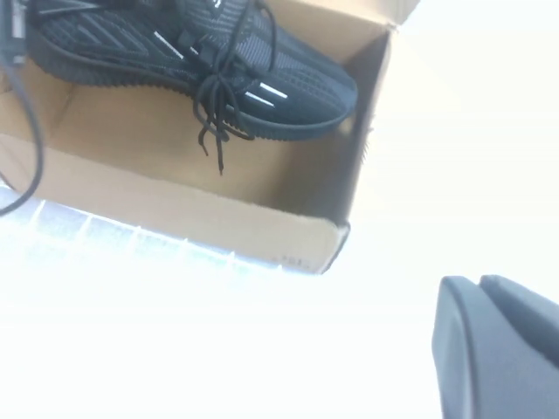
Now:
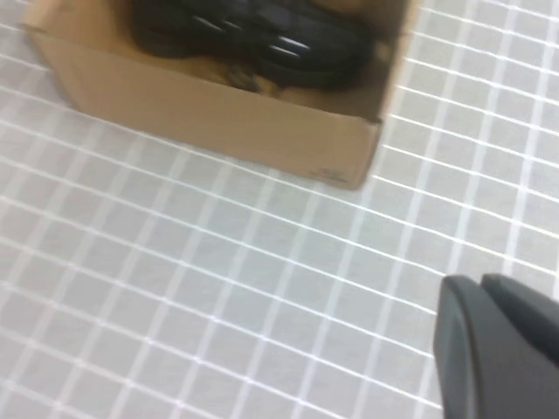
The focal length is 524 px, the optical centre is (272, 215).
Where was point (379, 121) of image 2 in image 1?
[346, 224]
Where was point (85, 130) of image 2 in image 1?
[29, 209]
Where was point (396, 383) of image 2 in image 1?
out of view
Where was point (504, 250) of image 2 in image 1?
hidden
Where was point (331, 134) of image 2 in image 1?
[295, 232]
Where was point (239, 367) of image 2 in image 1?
out of view
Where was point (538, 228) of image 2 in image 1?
hidden
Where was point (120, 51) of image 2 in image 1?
[69, 119]
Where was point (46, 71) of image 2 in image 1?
out of view
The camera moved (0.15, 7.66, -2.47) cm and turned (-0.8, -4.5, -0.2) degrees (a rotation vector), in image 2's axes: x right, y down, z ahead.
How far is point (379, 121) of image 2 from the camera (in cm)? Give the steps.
In image 1: (346, 224)
Lens distortion: small
With the camera's turn undone = (346, 224) rotated by (0.8, 4.5, 0.2) degrees = (389, 217)
Shift in y = 217 − 121 = 96 px
Pixels from centre = 217 − 215 = 2 px
Depth = (focal length × move down − pixels from centre × move ahead) ÷ shift = (524 × 7.66 − 2 × (-2.47)) ÷ 96 = (4013.84 − (-4.94)) ÷ 96 = 4018.78 ÷ 96 = 41.9 cm
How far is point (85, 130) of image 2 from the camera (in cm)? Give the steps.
In image 1: (29, 209)
Lens distortion: small
With the camera's turn undone = (29, 209) rotated by (0.8, 4.5, 0.2) degrees = (77, 201)
Shift in y = 201 − 130 = 71 px
Pixels from centre = 201 − 215 = -14 px
Depth = (focal length × move down − pixels from centre × move ahead) ÷ shift = (524 × 7.66 − (-14) × (-2.47)) ÷ 71 = (4013.84 − 34.58) ÷ 71 = 3979.26 ÷ 71 = 56.0 cm
